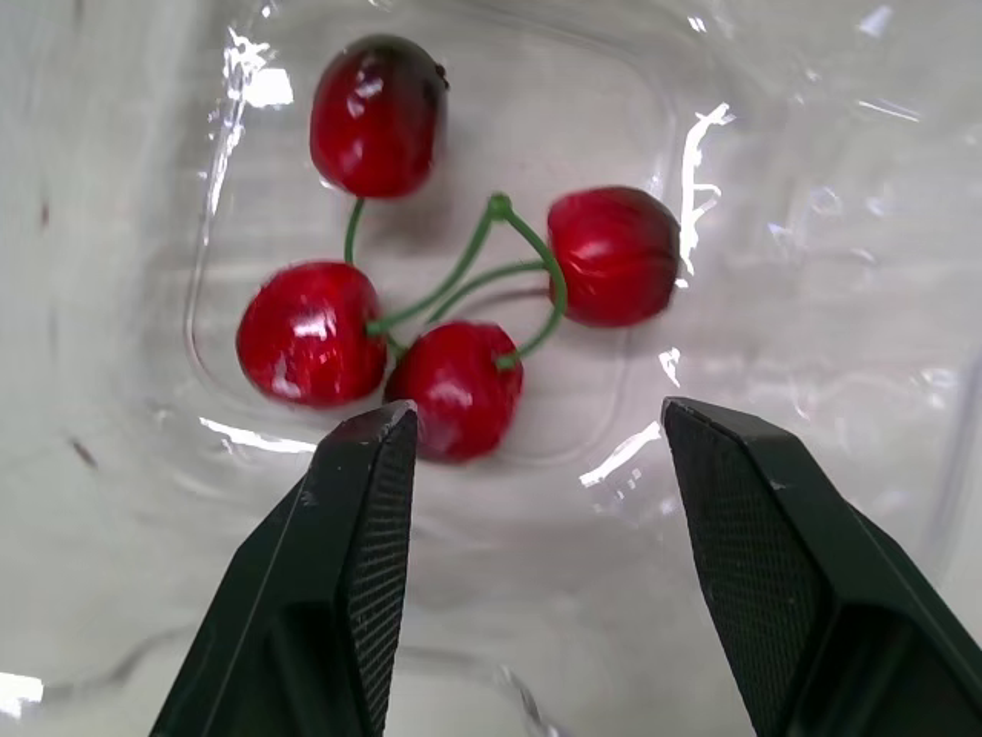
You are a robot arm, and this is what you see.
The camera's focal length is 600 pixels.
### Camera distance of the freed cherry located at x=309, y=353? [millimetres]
~116 mm.

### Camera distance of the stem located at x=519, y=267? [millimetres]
~143 mm.

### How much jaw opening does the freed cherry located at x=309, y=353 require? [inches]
~1.0 in.

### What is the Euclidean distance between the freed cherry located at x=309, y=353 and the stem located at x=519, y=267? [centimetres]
~5.4 cm.

